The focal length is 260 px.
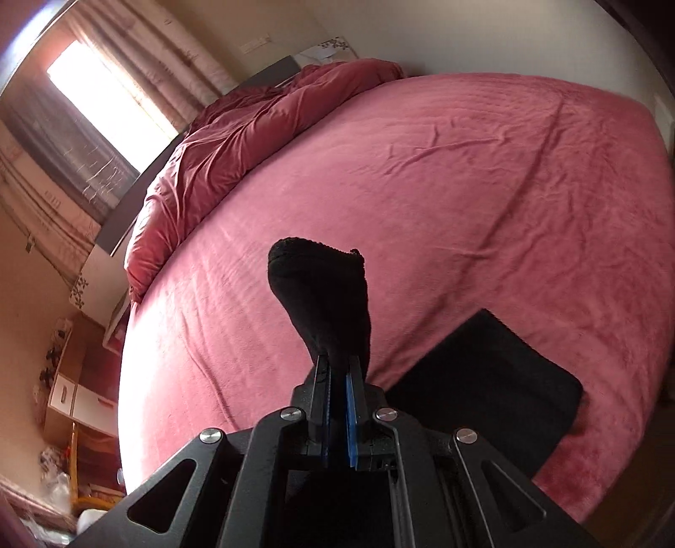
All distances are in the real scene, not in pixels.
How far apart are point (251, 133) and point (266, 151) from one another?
110 millimetres

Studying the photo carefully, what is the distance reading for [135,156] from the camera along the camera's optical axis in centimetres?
124.7

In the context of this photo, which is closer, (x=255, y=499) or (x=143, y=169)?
(x=255, y=499)

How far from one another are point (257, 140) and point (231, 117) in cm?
49.4

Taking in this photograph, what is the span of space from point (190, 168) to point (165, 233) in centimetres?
32.1

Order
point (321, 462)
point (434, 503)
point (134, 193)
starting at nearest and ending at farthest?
point (434, 503) → point (321, 462) → point (134, 193)

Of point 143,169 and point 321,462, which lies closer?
point 321,462

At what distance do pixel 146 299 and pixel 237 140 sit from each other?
79.1 cm

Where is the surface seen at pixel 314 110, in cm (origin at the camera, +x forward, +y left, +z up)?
(98.7, 9.9, 84.4)

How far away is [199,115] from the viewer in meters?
1.31

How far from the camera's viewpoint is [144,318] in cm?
79.2

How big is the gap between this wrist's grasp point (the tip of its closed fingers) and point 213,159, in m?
1.14

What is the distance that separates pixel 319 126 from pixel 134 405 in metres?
1.18

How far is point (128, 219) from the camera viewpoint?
4.434 feet

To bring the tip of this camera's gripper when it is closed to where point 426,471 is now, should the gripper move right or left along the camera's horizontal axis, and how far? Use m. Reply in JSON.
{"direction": "right", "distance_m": 0.020}

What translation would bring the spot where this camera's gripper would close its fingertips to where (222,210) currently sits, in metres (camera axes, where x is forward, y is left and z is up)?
(0.744, 0.422, 0.343)

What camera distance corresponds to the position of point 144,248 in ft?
3.01

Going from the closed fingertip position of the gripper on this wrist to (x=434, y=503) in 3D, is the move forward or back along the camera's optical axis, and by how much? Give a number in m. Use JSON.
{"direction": "back", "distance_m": 0.089}

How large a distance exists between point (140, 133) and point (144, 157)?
192mm

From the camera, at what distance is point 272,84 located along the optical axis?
148.7 centimetres

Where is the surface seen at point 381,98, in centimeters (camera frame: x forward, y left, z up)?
(79.5, -17.4, 75.7)

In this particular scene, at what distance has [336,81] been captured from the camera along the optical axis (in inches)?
38.14

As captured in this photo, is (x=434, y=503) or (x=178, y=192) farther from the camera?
(x=178, y=192)

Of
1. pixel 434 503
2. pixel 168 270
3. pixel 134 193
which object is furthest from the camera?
pixel 134 193

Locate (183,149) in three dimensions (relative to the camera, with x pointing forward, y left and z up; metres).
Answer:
(1.018, 0.779, 0.738)

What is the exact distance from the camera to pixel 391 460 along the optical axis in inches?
2.47

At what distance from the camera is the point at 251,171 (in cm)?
98.8
